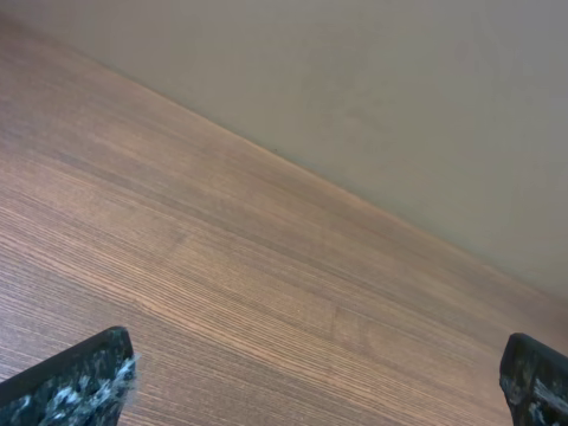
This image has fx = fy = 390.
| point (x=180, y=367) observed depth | 268 mm. |
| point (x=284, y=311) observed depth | 352 mm. |
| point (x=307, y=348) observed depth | 328 mm. |
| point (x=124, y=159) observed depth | 436 mm. |
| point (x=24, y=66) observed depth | 500 mm. |
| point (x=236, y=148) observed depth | 578 mm. |
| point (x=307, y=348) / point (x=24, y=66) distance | 479 mm. |
